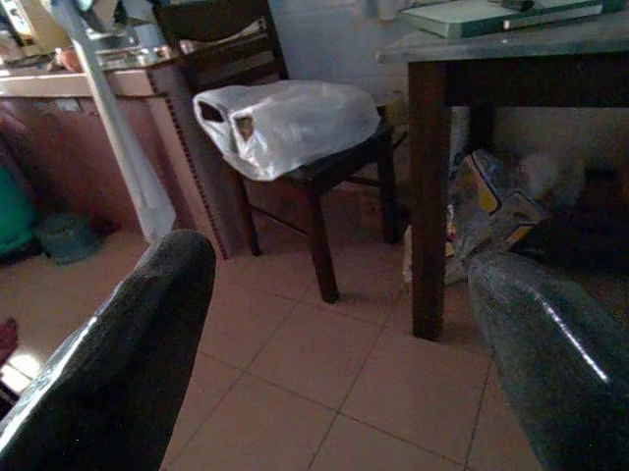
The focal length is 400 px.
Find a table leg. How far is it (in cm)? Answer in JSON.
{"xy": [428, 130], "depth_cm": 70.0}
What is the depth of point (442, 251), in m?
0.873
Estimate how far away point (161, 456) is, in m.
0.075
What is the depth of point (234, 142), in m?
1.029
